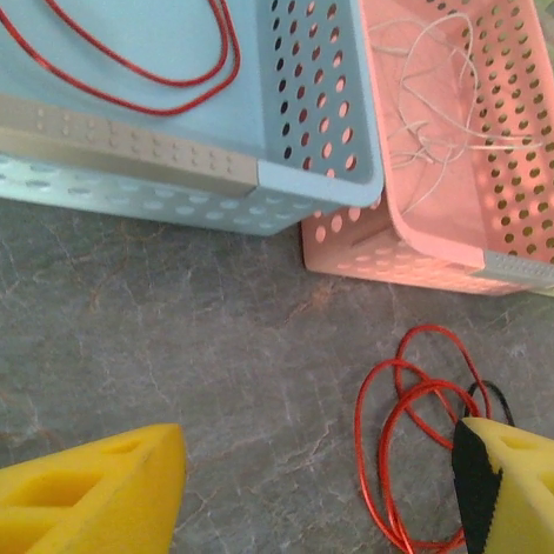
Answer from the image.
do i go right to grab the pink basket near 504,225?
Yes

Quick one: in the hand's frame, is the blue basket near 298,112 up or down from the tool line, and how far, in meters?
The TCP, moving up or down in the gripper's frame to center on the blue basket near 298,112, needs to go 0.041 m up.

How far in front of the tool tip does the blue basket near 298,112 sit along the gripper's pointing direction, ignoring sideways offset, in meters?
Around 0.199 m to go.

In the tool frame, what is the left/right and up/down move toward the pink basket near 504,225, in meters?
It's 0.153 m to the right and 0.059 m down.

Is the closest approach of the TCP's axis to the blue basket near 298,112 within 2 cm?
No

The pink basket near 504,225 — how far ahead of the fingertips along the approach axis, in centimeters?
29.4 cm in the pointing direction.

